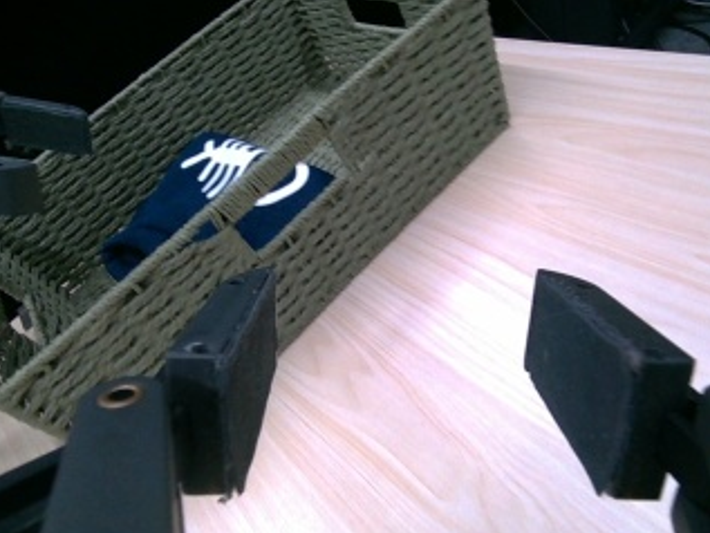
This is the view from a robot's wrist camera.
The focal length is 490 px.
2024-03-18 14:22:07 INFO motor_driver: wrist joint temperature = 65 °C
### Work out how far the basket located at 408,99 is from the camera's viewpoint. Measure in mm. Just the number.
327

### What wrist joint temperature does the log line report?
The log line reports a wrist joint temperature of 65 °C.

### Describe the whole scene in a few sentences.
A woven grey-green container with openings in its sides sits on a pale wood-grain surface, with a folded dark blue fabric item with a white design inside it. Black gripper fingers reach in from the left and right in the foreground. The background at the top is very dark.

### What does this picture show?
It shows a robot gripper's view of a light wooden surface and a woven basket holding a piece of navy cloth with white markings.

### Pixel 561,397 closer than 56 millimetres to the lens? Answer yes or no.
No.

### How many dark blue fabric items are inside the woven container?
There is one dark blue fabric item inside it.

